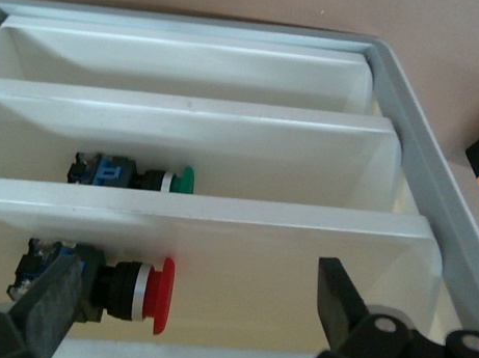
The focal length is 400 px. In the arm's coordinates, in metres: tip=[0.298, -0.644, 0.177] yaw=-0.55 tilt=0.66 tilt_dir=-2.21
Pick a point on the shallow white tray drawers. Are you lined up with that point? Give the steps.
Shallow white tray drawers: at (182, 135)
Going straight down, the gripper lands at: (207, 217)
Error right in the image ≈ -0.022 m
Error up in the image ≈ -0.012 m, after correcting for the viewing angle (in raw pixels, the point is above the landing spot)
Image right, in the arm's axes = (cos(yaw), sin(yaw)) = (cos(-0.55), sin(-0.55)) = (0.853, -0.523)
Image up, in the arm's axes = (-sin(yaw), cos(yaw)) = (0.523, 0.853)
Move = error right × image right + error up × image up = -0.022 × (0.853, -0.523) + (-0.012) × (0.523, 0.853) = (-0.025, 0.001) m
New position = tip + move = (0.298, -0.644) + (-0.025, 0.001) = (0.273, -0.643) m
Distance to move = √((-0.025)² + 0.001²) = 0.025 m
Lined up (within 0.02 m)? 0.025 ≥ 0.02, so no
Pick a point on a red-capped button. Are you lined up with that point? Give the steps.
Red-capped button: at (108, 287)
Going straight down, the gripper lands at: (207, 217)
Error right in the image ≈ -0.050 m
Error up in the image ≈ -0.040 m
Image right, in the arm's axes = (cos(yaw), sin(yaw)) = (cos(-0.55), sin(-0.55)) = (0.853, -0.523)
Image up, in the arm's axes = (-sin(yaw), cos(yaw)) = (0.523, 0.853)
Move = error right × image right + error up × image up = -0.050 × (0.853, -0.523) + (-0.040) × (0.523, 0.853) = (-0.064, -0.008) m
New position = tip + move = (0.298, -0.644) + (-0.064, -0.008) = (0.234, -0.652) m
Distance to move = √((-0.064)² + (-0.008)²) = 0.064 m
Lined up (within 0.02 m)? 0.064 ≥ 0.02, so no
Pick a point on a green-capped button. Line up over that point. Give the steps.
Green-capped button: at (135, 179)
Going straight down, the gripper lands at: (207, 217)
Error right in the image ≈ -0.054 m
Error up in the image ≈ -0.042 m, after correcting for the viewing angle (in raw pixels, the point is above the landing spot)
Image right, in the arm's axes = (cos(yaw), sin(yaw)) = (cos(-0.55), sin(-0.55)) = (0.853, -0.523)
Image up, in the arm's axes = (-sin(yaw), cos(yaw)) = (0.523, 0.853)
Move = error right × image right + error up × image up = -0.054 × (0.853, -0.523) + (-0.042) × (0.523, 0.853) = (-0.068, -0.008) m
New position = tip + move = (0.298, -0.644) + (-0.068, -0.008) = (0.230, -0.652) m
Distance to move = √((-0.068)² + (-0.008)²) = 0.068 m
Lined up before moving (within 0.02 m)? 0.068 ≥ 0.02, so no
